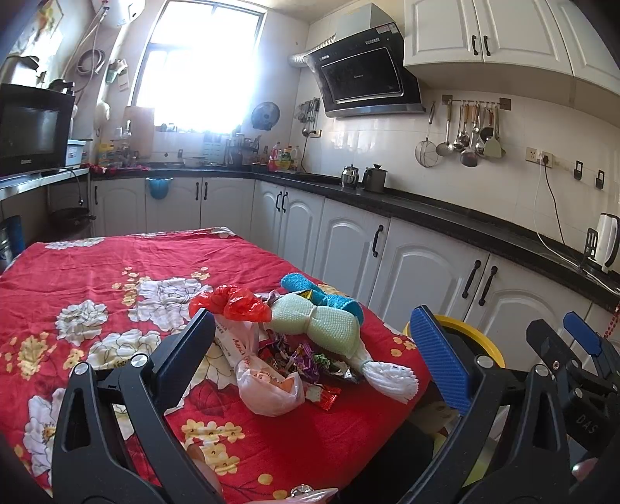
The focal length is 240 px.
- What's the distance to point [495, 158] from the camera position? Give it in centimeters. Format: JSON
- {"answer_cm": 88.0}
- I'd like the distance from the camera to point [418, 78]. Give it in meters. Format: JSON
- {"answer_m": 1.005}
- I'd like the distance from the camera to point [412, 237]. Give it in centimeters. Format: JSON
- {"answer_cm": 78.1}
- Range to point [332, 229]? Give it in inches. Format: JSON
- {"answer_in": 44.1}
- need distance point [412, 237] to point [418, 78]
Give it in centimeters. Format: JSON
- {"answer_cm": 98.9}
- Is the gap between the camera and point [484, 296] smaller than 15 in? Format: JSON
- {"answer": false}
